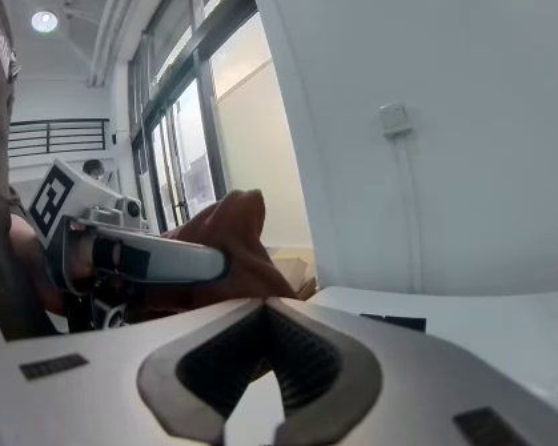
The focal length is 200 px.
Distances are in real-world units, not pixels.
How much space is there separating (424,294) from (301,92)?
0.803m

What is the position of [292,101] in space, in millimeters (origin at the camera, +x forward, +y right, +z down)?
(673, 57, -451)

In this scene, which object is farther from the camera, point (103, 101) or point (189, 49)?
point (103, 101)

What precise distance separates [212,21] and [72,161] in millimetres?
3652

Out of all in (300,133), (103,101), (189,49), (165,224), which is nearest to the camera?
(300,133)

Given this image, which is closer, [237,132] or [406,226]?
[406,226]

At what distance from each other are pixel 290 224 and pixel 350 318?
43.98 inches

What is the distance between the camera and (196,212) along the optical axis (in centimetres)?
181.0

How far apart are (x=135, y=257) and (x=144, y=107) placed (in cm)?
289.3

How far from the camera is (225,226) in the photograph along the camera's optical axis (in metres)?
0.150

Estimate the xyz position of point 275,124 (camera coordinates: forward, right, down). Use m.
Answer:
(1.091, -0.016, -0.576)

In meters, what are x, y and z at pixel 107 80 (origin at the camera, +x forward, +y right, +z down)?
(2.571, -3.407, -2.787)

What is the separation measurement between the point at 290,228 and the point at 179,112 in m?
1.626

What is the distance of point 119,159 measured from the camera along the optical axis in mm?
2546

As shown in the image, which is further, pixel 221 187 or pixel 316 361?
pixel 221 187

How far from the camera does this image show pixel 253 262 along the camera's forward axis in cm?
14.3

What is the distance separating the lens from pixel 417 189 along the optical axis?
527 millimetres

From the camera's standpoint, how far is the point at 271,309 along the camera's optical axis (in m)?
0.100

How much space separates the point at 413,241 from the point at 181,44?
263.1cm

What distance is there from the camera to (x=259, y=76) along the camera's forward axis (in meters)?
1.066

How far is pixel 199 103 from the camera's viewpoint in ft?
4.480

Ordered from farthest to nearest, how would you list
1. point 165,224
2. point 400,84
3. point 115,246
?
point 165,224 → point 400,84 → point 115,246

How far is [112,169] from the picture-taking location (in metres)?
2.901
